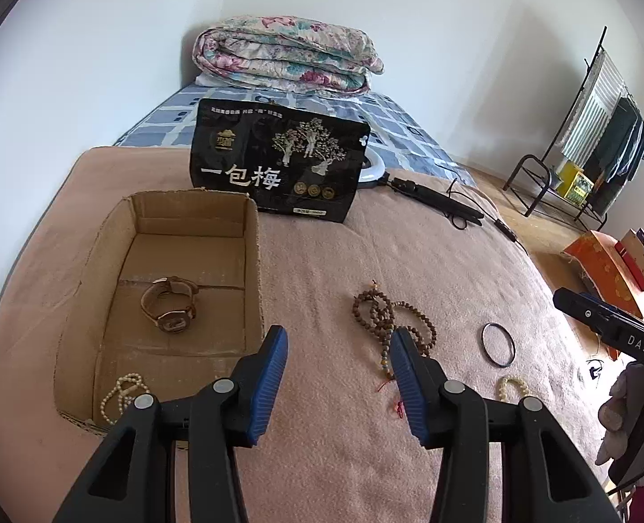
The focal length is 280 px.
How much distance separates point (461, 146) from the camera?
1.70 m

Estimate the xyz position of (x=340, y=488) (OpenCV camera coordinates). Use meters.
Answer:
(0.012, 0.193, 0.175)

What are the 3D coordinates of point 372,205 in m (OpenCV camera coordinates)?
(0.087, -0.097, 0.468)

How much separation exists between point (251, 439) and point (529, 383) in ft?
1.30

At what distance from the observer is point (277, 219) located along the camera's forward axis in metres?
0.39

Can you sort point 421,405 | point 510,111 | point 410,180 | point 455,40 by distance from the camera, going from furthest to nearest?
point 510,111, point 455,40, point 410,180, point 421,405

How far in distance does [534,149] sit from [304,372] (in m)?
2.52

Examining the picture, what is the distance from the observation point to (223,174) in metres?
0.34

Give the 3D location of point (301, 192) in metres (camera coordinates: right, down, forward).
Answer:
(-0.028, -0.095, 0.372)

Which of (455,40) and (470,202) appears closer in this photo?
(470,202)

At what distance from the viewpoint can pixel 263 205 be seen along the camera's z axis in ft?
1.24

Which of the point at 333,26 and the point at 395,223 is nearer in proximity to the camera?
the point at 395,223

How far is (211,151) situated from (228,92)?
706mm

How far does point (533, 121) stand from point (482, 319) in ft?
7.11

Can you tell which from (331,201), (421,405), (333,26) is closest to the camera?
(421,405)

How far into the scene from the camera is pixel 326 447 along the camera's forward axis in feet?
0.66

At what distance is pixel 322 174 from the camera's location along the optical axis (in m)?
0.36

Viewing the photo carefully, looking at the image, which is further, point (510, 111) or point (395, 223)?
point (510, 111)

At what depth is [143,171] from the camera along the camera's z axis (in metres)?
0.39

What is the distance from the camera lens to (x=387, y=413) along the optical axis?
23.3 centimetres

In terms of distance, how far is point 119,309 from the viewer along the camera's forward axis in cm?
23.1

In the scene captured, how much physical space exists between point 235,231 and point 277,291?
97 millimetres

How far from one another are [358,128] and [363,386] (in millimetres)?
310
